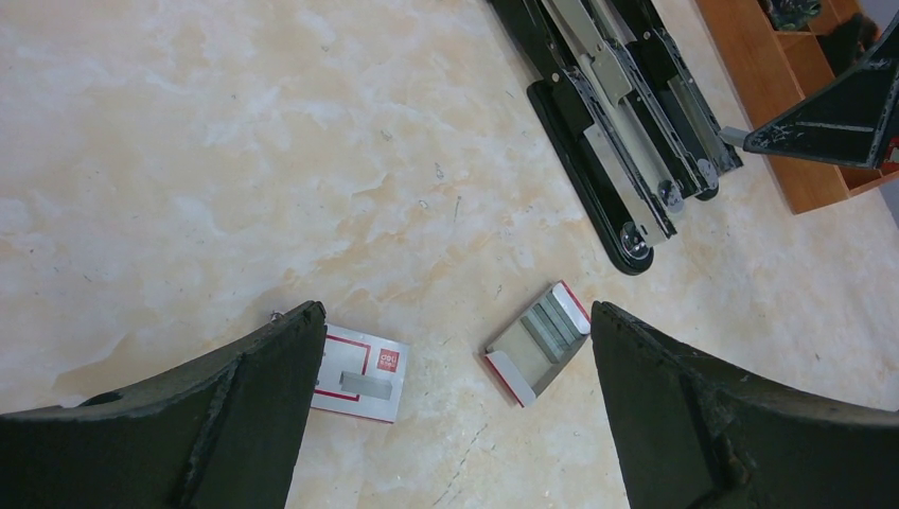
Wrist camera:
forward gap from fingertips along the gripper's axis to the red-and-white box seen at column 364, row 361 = 22 millimetres.
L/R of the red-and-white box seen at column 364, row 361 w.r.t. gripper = Left.
